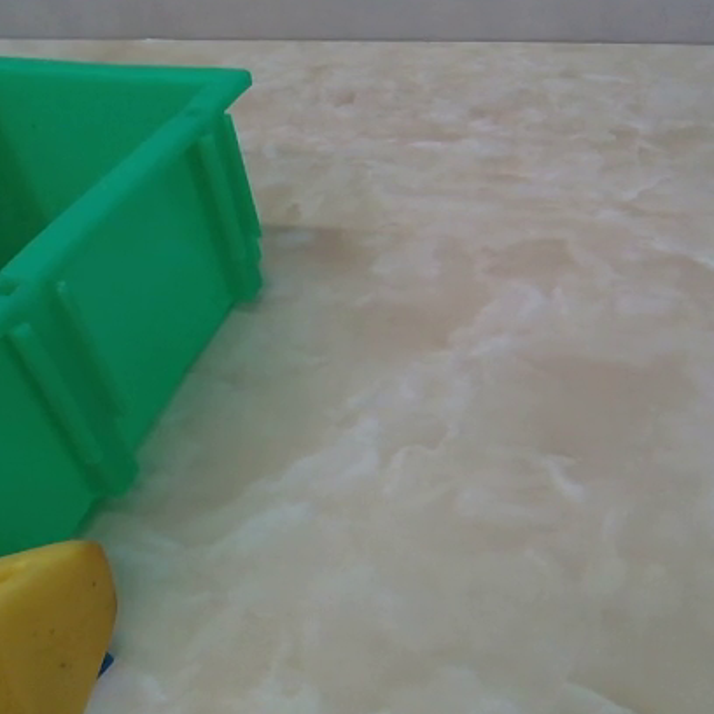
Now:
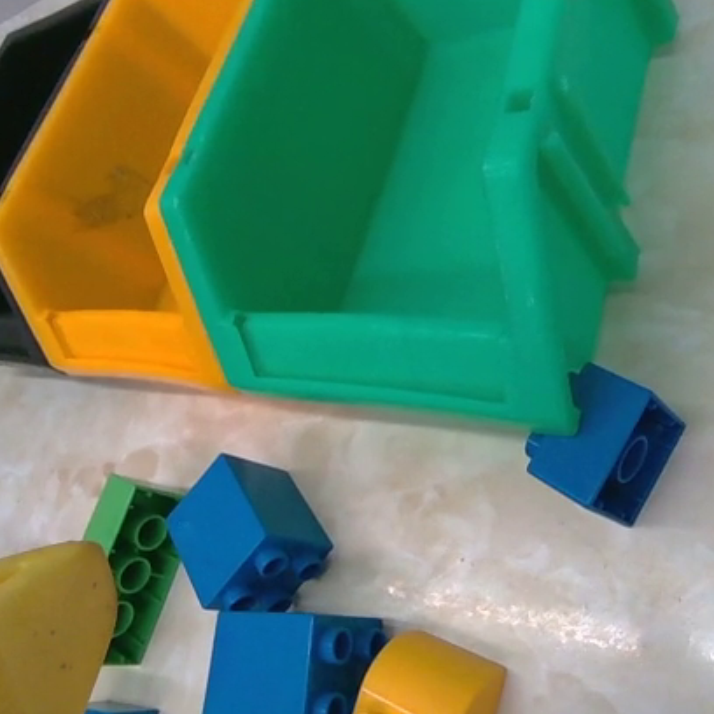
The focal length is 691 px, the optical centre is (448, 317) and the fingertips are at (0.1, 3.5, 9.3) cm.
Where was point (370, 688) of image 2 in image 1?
out of view
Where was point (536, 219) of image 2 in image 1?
out of view
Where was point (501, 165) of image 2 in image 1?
out of view
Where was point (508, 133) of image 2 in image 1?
out of view
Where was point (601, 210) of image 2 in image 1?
[75, 412]
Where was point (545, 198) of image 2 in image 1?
[12, 385]
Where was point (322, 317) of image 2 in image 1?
out of view
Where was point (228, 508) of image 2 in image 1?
out of view
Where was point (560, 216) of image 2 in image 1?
[39, 410]
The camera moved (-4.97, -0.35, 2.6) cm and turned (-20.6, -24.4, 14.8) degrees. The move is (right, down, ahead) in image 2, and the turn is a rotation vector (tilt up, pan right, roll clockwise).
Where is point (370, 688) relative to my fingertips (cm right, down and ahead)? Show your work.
Match in image 1: out of view, so can't triangulate
Depth ≈ 18.1 cm
Right of the camera = (x - centre x) · depth / focal length = (370 - 448) · 18.1 / 691 = -2.0 cm
Down from the camera = (y - centre y) · depth / focal length = (688 - 317) · 18.1 / 691 = 9.7 cm
From the fingertips = (right, down, depth) - fingertips = (-2.0, 9.7, 18.1) - (0.1, 3.5, 9.3) = (-2.1, 6.2, 8.8) cm
Would closing now pinch that exact spot? no
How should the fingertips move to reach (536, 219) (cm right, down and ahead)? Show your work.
Match in image 1: out of view, so can't triangulate
Depth ≈ 14.3 cm
Right of the camera = (x - centre x) · depth / focal length = (536 - 448) · 14.3 / 691 = 1.8 cm
Down from the camera = (y - centre y) · depth / focal length = (219 - 317) · 14.3 / 691 = -2.0 cm
From the fingertips = (right, down, depth) - fingertips = (1.8, -2.0, 14.3) - (0.1, 3.5, 9.3) = (1.7, -5.5, 5.0) cm
Would closing now pinch that exact spot? no
